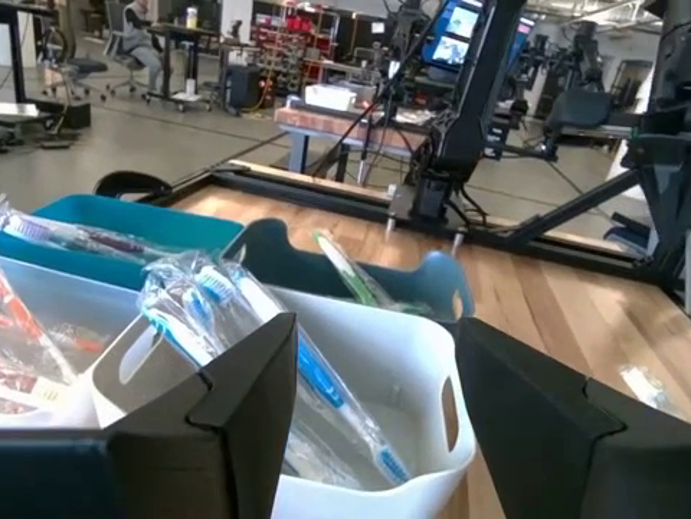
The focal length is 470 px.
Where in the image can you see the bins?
[369,418]

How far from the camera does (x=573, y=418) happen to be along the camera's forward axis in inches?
2.50

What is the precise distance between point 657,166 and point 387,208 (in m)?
0.475

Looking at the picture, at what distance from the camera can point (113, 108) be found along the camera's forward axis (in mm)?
4776

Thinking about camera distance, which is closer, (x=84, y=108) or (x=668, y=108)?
(x=668, y=108)

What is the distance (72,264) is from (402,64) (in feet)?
4.508

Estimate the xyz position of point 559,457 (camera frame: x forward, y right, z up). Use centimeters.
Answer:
(6.7, 3.1, -2.8)

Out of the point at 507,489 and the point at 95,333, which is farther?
the point at 95,333

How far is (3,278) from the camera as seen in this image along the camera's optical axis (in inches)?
12.31

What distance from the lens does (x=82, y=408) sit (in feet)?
0.742

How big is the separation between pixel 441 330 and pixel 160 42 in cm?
556.3

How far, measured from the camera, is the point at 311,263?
473 millimetres

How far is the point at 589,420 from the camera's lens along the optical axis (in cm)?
6.2

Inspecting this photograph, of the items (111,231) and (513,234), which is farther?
(513,234)

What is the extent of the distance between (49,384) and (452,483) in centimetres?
23.4

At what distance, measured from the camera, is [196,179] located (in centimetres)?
74.4

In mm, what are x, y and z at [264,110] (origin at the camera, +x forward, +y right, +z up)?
(5222, -914, 1671)

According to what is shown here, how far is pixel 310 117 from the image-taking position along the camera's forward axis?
68.36 inches
